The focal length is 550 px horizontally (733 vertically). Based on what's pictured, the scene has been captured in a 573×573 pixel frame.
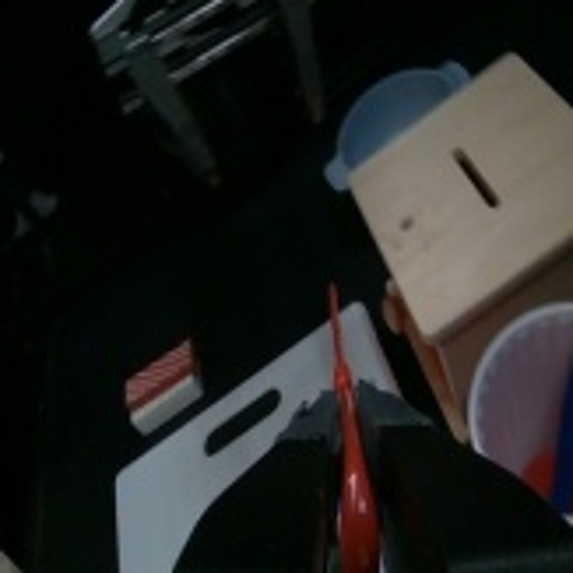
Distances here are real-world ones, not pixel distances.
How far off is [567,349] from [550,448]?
5.3 cm

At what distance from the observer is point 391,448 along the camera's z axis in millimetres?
104

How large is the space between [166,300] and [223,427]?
0.191m

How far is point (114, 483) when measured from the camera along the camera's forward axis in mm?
522

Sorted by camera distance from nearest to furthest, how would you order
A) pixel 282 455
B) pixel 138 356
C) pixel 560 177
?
1. pixel 282 455
2. pixel 560 177
3. pixel 138 356

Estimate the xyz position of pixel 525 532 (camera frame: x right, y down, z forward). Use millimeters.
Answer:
(34, 26, 74)

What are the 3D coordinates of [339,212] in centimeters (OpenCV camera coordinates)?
(5.6, -5.7, 58.7)

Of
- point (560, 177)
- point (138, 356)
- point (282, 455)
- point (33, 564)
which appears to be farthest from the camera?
point (138, 356)

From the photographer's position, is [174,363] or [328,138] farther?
[328,138]

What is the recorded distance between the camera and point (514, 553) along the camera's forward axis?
7.1 cm

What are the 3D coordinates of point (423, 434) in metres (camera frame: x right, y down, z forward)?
(0.027, 0.022, 0.107)

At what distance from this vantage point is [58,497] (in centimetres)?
55.2

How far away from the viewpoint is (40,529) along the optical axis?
1.756 feet

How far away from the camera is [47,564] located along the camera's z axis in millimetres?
507

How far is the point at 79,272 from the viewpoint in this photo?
73.6cm

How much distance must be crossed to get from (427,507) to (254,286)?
0.508 m

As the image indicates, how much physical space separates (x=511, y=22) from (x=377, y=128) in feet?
0.627

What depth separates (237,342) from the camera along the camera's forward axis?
1.810 feet

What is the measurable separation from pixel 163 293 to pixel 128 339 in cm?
5.7

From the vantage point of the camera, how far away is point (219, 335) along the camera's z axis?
570 millimetres

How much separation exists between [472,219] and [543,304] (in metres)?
0.061

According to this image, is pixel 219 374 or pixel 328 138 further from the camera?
pixel 328 138

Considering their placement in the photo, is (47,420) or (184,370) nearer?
(184,370)
